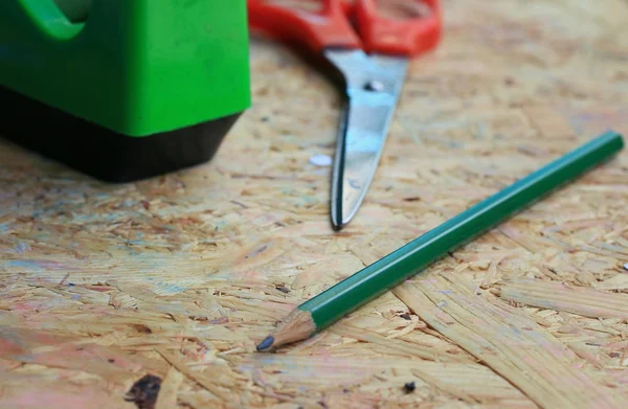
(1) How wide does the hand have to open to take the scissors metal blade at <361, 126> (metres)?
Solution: About 0.015 meters.
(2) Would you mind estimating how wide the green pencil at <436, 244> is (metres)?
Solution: About 0.008 meters.
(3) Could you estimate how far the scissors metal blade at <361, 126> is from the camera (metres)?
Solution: About 0.386 meters.
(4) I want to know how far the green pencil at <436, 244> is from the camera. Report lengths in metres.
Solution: About 0.321 meters.
